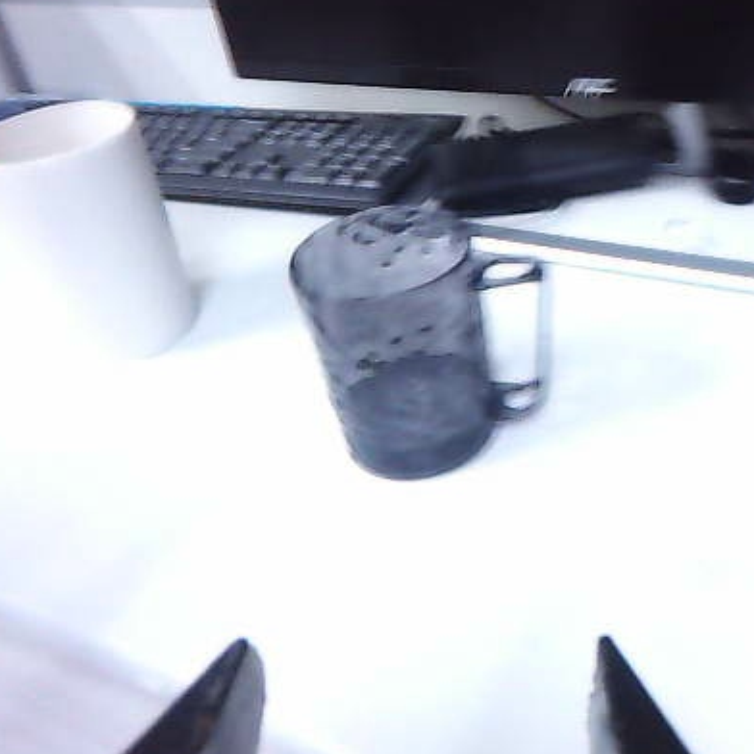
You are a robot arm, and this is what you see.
the white cup at (64,177) sideways correction = Left: 0.210 m
the white cup at (64,177) offset from the jaw tips along pointing direction = 0.324 m
